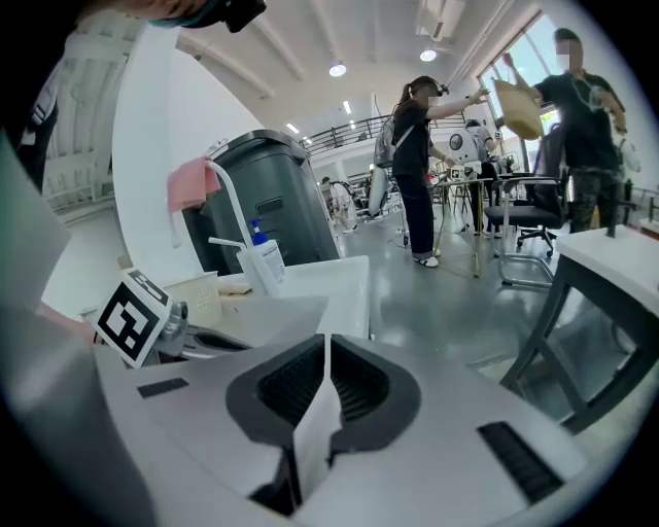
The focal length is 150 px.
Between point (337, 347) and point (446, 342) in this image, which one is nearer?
point (337, 347)

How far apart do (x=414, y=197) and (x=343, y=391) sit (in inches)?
50.92

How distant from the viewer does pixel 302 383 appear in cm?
7.6

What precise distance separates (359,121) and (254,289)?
19.806 ft

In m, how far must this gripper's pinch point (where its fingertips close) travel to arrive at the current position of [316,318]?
0.207

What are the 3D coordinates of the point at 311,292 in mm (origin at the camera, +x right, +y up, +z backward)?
(-39, -64, -305)

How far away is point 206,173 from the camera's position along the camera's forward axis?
255 millimetres

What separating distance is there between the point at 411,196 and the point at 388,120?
25.34 inches

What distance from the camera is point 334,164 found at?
4.981 metres

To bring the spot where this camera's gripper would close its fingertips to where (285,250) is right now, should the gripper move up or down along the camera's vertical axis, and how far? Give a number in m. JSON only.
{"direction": "up", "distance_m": 0.097}

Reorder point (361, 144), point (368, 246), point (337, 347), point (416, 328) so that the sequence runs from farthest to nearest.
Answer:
point (361, 144)
point (368, 246)
point (416, 328)
point (337, 347)

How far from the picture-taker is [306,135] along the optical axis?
4.768 meters

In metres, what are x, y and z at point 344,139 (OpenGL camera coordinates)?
(0.466, 4.185, -4.547)

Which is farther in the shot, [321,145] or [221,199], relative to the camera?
[321,145]

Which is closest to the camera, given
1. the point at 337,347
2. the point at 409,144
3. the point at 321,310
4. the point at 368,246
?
the point at 337,347

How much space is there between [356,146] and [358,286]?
19.015 feet

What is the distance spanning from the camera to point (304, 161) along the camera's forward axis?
0.660 meters

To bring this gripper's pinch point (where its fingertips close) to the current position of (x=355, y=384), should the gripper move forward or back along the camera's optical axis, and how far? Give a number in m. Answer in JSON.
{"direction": "back", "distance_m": 0.033}

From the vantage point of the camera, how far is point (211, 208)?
0.667 metres

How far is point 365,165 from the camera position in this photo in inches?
192.77

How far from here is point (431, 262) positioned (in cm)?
117.1

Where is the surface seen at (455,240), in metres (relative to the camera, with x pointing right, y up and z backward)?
(1.453, 0.238, -1.518)

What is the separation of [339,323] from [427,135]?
144.2cm

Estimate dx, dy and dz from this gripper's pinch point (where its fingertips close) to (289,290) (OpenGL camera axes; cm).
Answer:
(-8.4, -1.4, -22.8)

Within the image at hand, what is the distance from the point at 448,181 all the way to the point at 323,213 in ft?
2.777

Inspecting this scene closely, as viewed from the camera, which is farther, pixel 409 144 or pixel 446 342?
pixel 409 144

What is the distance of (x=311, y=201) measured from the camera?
70.9 cm
